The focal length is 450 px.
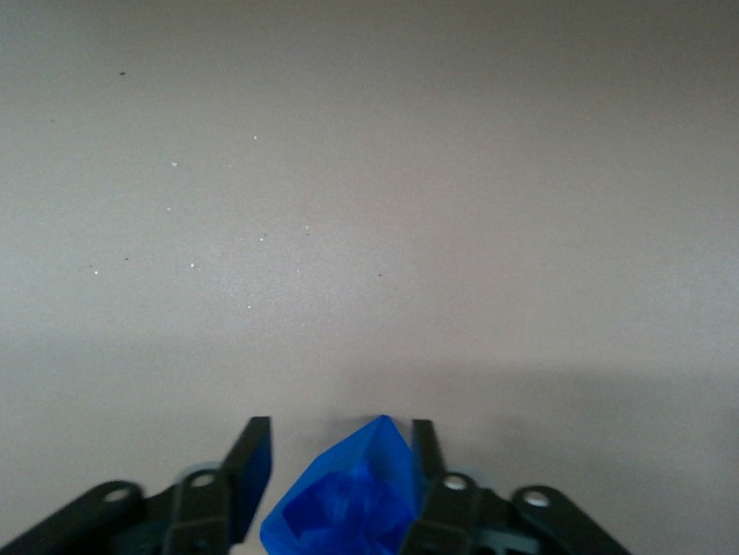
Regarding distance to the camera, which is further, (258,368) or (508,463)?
(258,368)

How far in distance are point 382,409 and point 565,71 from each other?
20.7cm

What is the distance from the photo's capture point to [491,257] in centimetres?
23.4

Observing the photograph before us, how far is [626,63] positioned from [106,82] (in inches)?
11.96

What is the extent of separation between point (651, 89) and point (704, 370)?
0.147m

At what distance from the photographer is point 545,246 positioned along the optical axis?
23.2cm

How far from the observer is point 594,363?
223mm

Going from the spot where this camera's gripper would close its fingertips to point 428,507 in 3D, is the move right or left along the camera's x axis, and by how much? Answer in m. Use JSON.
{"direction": "right", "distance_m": 0.022}

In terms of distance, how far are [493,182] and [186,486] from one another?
0.656 ft

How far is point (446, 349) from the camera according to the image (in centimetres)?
23.2

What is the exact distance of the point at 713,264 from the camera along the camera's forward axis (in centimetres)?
22.1

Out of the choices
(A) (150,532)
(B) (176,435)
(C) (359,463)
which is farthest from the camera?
(B) (176,435)

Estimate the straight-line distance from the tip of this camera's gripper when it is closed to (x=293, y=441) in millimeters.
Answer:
95

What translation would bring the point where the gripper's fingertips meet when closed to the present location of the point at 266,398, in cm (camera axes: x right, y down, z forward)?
(-4.9, 1.2, 8.6)

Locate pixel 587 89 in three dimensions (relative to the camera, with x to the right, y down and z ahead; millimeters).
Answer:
(114, -101, 237)

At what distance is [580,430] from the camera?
0.220 m

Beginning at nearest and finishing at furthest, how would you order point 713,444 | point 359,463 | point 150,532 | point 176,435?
point 150,532 < point 359,463 < point 713,444 < point 176,435

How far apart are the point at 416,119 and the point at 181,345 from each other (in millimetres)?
183

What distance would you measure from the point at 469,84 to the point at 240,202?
0.144m

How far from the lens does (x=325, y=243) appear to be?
0.808ft

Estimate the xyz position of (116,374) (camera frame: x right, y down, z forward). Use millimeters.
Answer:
(-149, 55, 253)

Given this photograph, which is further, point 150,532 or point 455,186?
point 455,186

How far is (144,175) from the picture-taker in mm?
264

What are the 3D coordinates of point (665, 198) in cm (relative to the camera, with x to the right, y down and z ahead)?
(15.0, -4.1, 22.7)

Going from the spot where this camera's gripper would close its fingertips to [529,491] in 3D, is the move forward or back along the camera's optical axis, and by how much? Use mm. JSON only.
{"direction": "back", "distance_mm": 50}

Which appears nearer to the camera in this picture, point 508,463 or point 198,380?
point 508,463

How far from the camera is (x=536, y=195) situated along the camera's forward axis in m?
0.235
